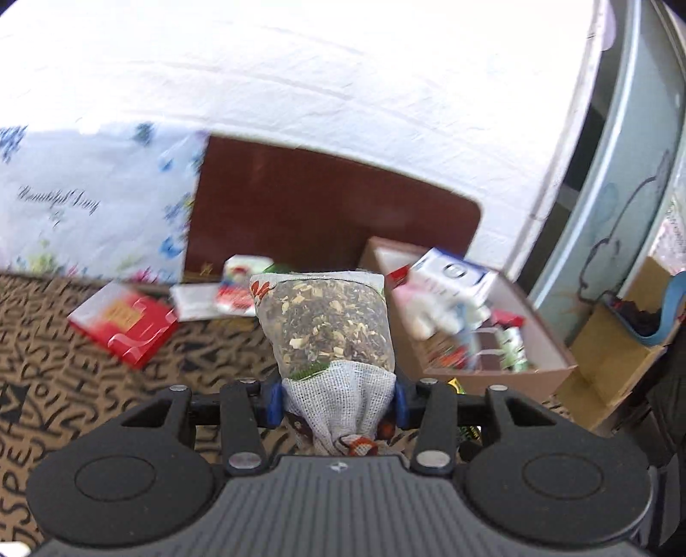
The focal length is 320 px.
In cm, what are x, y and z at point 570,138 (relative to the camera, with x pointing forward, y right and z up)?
(53.4, 53.7, 35.4)

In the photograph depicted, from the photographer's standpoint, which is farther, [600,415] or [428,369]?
[600,415]

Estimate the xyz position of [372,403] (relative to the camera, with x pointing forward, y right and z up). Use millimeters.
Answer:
(104, 11, -38)

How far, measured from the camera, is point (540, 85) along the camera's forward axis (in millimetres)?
465

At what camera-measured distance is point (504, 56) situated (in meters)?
0.417

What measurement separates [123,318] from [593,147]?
1.089 m

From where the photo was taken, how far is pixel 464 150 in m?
0.518

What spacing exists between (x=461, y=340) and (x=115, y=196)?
0.502m

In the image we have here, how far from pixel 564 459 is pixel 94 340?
0.451 metres

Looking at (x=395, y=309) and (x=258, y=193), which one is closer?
(x=395, y=309)

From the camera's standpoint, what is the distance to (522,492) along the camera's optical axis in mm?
43

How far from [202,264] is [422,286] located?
1.109 feet

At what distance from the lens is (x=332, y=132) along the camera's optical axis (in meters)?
0.443

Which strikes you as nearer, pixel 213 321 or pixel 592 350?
pixel 213 321

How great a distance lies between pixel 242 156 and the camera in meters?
0.396

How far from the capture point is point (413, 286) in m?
0.467

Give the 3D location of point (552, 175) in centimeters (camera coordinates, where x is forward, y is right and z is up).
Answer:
(58.6, 49.7, 26.9)

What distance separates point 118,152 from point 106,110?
77 millimetres

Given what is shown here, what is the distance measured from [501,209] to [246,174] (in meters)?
0.530

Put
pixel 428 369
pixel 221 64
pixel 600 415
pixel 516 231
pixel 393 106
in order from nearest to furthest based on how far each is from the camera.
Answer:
1. pixel 428 369
2. pixel 221 64
3. pixel 393 106
4. pixel 516 231
5. pixel 600 415

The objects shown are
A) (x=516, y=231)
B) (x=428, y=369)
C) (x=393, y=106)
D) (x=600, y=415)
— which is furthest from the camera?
(x=600, y=415)

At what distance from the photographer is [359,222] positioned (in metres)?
0.500

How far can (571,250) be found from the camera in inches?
28.27
